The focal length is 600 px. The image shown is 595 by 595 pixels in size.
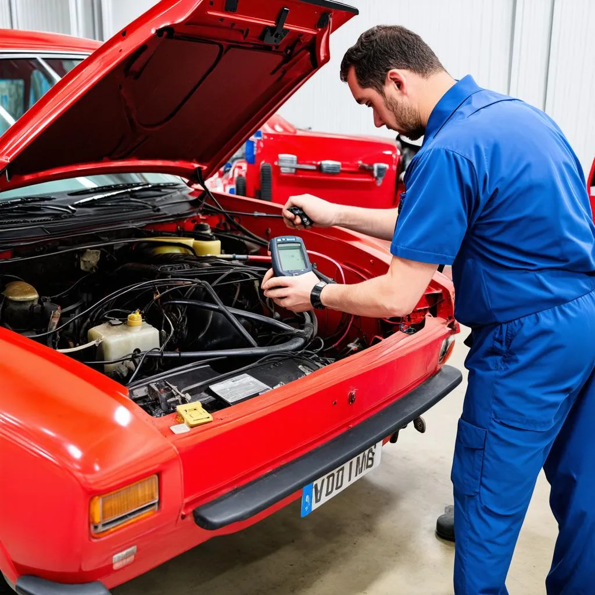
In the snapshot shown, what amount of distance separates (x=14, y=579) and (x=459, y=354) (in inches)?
131

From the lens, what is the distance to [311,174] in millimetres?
4848

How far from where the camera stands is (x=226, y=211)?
2.92 metres

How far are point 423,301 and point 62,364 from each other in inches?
54.1

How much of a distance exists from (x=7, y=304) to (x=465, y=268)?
1460mm

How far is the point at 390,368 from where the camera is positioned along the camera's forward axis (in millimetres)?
1874

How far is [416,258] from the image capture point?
58.1 inches

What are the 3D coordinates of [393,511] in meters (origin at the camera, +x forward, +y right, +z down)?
(2.44, 0.39, 0.87)

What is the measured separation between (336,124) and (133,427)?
707cm

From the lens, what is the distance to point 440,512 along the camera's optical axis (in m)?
2.44

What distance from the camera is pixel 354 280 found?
250 cm

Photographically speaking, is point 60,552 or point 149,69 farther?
point 149,69

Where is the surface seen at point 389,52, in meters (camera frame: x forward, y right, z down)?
(1.56, 0.24, -0.64)

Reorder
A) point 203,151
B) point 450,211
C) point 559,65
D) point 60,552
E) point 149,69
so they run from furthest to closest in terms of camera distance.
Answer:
point 559,65
point 203,151
point 149,69
point 450,211
point 60,552

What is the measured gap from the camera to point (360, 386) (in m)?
1.76

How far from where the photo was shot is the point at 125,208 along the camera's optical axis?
2496mm

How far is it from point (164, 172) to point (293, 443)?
1.57 metres

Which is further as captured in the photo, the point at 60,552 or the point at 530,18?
the point at 530,18

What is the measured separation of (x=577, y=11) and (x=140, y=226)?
5.27m

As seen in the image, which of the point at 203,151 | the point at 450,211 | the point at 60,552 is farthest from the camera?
the point at 203,151

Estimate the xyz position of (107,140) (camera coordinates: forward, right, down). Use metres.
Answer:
(2.33, -0.74, -0.61)

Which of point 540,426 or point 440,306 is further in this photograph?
point 440,306

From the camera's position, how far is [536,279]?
153 centimetres
